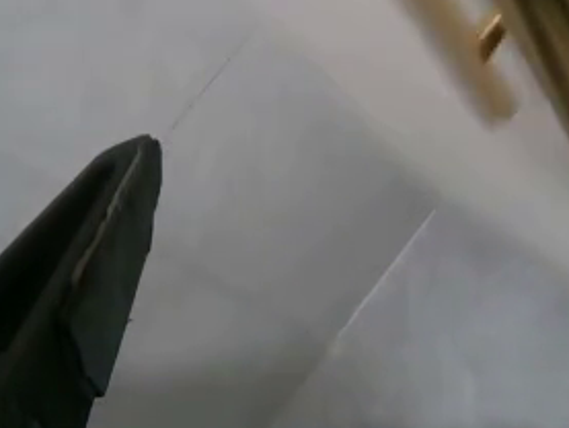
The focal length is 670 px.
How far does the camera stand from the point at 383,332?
0.851 meters

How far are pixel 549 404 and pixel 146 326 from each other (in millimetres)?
422

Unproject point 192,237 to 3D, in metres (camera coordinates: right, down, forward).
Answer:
(-0.088, 0.022, 0.680)

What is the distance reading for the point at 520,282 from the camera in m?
0.756

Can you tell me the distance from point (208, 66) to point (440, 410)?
1.505 ft

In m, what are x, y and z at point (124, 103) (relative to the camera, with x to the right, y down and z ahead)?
(-0.129, -0.091, 0.570)

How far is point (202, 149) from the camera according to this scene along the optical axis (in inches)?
24.86

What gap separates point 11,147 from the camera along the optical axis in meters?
0.545

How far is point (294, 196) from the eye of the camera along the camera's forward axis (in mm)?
719

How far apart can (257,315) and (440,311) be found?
218 millimetres

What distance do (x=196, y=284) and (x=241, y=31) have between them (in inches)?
10.48

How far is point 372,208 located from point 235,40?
28.8 centimetres

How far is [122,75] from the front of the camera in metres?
0.557

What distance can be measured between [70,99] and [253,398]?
1.513 ft

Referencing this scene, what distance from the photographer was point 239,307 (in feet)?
2.505

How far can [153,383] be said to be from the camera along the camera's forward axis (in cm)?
76.1

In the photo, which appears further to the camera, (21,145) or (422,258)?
(422,258)

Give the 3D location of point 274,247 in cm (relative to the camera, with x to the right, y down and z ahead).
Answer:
(-0.9, 3.6, 74.3)

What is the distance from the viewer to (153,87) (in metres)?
0.575
